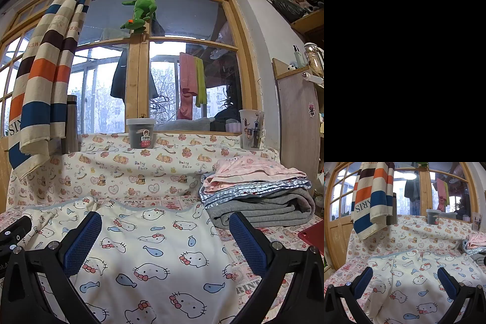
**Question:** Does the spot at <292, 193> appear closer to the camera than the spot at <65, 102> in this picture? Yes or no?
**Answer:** Yes.

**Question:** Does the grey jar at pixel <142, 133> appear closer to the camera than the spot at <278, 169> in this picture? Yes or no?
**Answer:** No.

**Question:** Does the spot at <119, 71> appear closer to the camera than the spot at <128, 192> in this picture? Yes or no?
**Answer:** No.

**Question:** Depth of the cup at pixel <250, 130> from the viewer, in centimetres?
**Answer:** Roughly 51.1 cm.

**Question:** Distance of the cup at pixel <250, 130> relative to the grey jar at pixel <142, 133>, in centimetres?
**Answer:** Roughly 40.7 cm.

